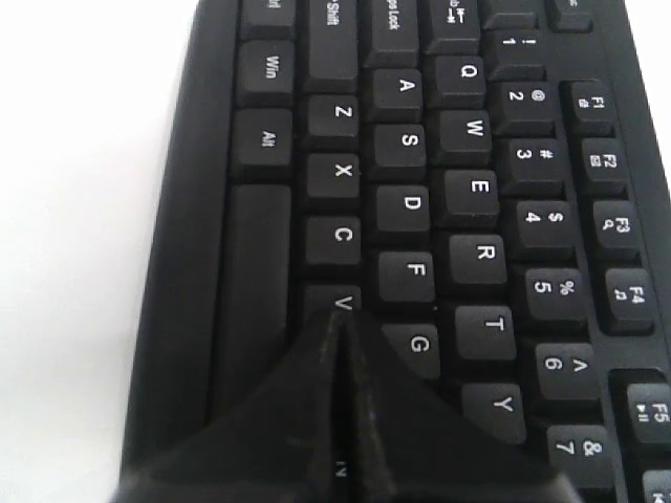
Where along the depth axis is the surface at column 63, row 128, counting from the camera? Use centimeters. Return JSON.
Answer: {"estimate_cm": 16.3}
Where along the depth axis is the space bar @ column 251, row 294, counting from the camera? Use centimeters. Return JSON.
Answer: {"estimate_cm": 13.1}
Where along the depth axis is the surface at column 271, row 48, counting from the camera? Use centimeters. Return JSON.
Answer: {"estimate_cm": 15.6}
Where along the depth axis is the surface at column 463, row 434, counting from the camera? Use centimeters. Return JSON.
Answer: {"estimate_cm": 6.7}
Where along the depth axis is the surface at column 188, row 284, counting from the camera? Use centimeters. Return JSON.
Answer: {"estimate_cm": 13.5}
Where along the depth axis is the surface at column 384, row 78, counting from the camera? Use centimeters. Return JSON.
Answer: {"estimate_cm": 15.3}
